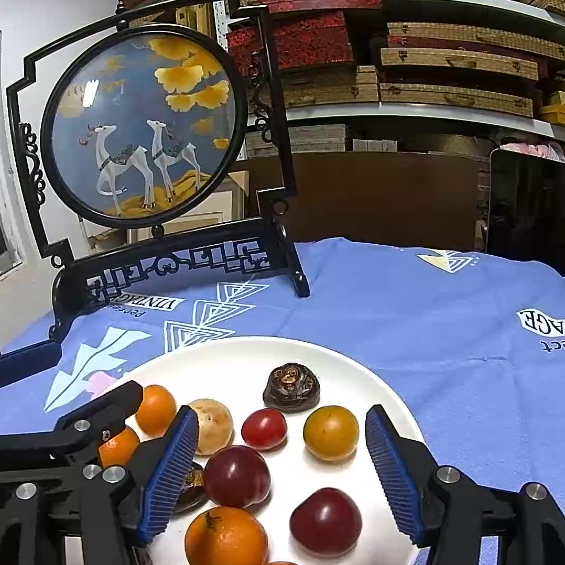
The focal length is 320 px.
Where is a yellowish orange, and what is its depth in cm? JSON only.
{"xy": [330, 432], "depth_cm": 18.9}
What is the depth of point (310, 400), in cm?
24.0
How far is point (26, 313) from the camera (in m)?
1.046
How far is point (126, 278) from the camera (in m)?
0.447
